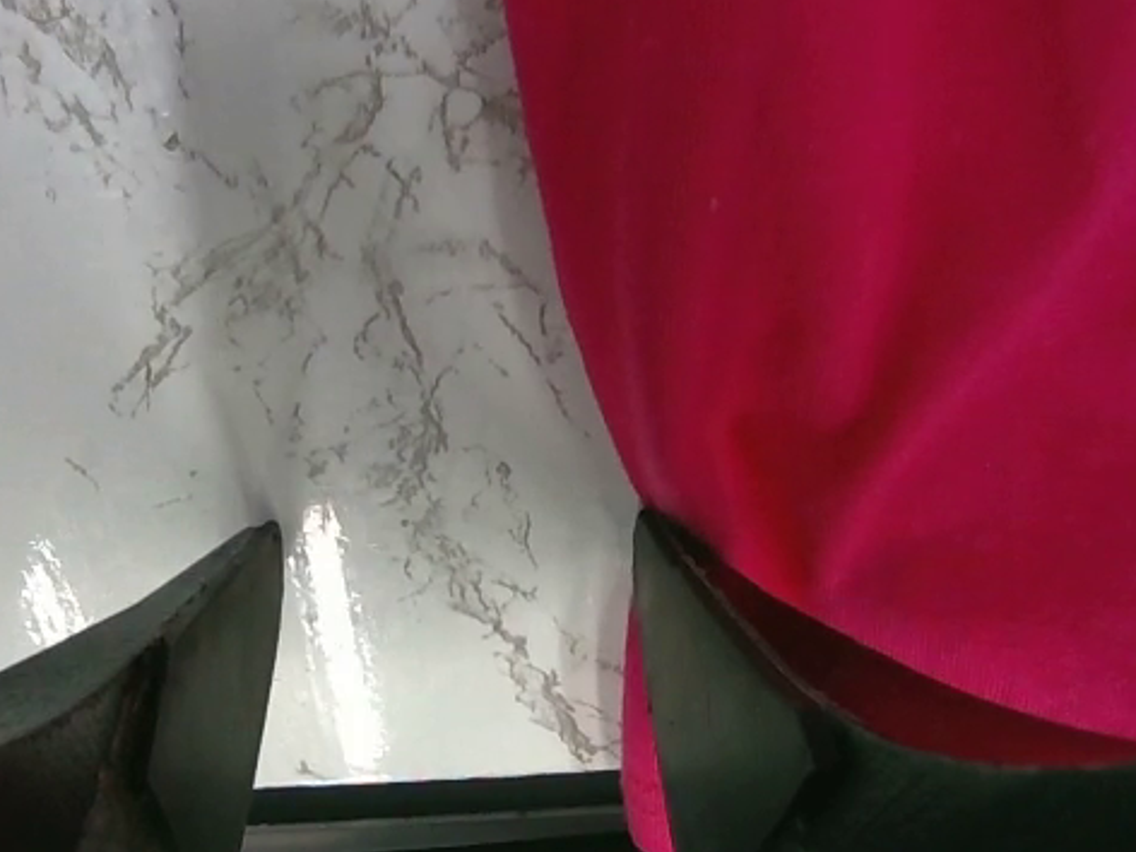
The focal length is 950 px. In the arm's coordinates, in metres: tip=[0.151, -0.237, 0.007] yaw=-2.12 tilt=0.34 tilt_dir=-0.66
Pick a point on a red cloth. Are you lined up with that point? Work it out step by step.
Red cloth: at (874, 104)
Where the gripper would land: (452, 536)
Gap right in the image: about 0.050 m
Gap up in the image: about 0.068 m
Image right, in the arm's axes = (cos(yaw), sin(yaw)) = (cos(-2.12), sin(-2.12)) = (-0.522, -0.853)
Image up, in the arm's axes = (-sin(yaw), cos(yaw)) = (0.853, -0.522)
Move = gap right * image right + gap up * image up = 0.050 * (-0.522, -0.853) + 0.068 * (0.853, -0.522) = (0.032, -0.078) m
Goal = tip + move = (0.151, -0.237) + (0.032, -0.078) = (0.183, -0.315) m
Length of the move = sqrt(0.032^2 + (-0.078)^2) = 0.084 m
Lined up (within 0.02 m)? 0.084 >= 0.02, so no
